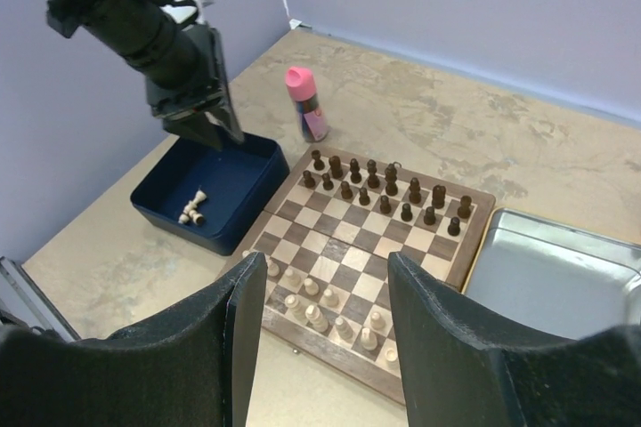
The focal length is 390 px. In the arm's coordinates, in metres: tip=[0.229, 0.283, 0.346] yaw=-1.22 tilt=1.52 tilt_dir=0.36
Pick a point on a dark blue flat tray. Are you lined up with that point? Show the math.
Dark blue flat tray: at (214, 239)
Spot straight below the gripper: (388, 410)
Error right in the image ≈ -0.210 m
Error up in the image ≈ 0.208 m
Image right, in the arm's axes = (cos(yaw), sin(yaw)) = (cos(-1.22), sin(-1.22)) = (0.344, -0.939)
Image up, in the arm's axes = (-sin(yaw), cos(yaw)) = (0.939, 0.344)
Move = error right × image right + error up × image up = -0.210 × (0.344, -0.939) + 0.208 × (0.939, 0.344) = (0.123, 0.269) m
Goal = tip + move = (0.229, 0.283) + (0.123, 0.269) = (0.352, 0.552) m
Length of the move = √(0.123² + 0.269²) = 0.296 m
Lined up (within 0.02 m)? 0.296 ≥ 0.02, so no
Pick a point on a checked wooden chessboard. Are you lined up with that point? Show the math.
Checked wooden chessboard: at (477, 213)
Spot straight below the gripper: (388, 410)
Error right in the image ≈ 0.137 m
Error up in the image ≈ 0.220 m
Image right, in the arm's axes = (cos(yaw), sin(yaw)) = (cos(-1.22), sin(-1.22)) = (0.344, -0.939)
Image up, in the arm's axes = (-sin(yaw), cos(yaw)) = (0.939, 0.344)
Move = error right × image right + error up × image up = 0.137 × (0.344, -0.939) + 0.220 × (0.939, 0.344) = (0.254, -0.053) m
Goal = tip + move = (0.229, 0.283) + (0.254, -0.053) = (0.483, 0.230) m
Length of the move = √(0.254² + (-0.053)²) = 0.259 m
Lined up (within 0.02 m)? 0.259 ≥ 0.02, so no
